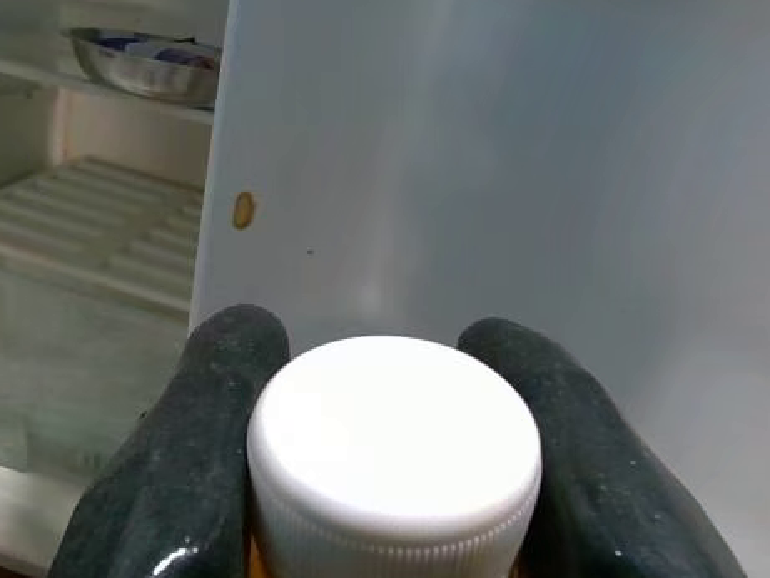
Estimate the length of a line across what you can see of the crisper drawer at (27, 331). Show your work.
True span ≈ 30.7 cm
Edge pixels: (12, 466), (45, 172)
Span in the image = sqrt((45 - 12)^2 + (466 - 172)^2) = 296 px
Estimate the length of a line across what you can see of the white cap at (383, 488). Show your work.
True span ≈ 2.6 cm
Edge pixels: (248, 444), (524, 535)
Span in the image = sqrt((524 - 248)^2 + (535 - 444)^2) = 291 px
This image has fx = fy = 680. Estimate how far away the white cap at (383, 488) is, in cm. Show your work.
Depth = focal length * true span / span in the image = 680 * 2.6 / 291 = 6.1 cm
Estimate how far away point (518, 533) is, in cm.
6.1
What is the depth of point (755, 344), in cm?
19.5
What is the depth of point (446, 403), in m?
0.067
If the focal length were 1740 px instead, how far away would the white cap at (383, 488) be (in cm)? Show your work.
Depth = focal length * true span / span in the image = 1740 * 2.6 / 291 = 15.5 cm
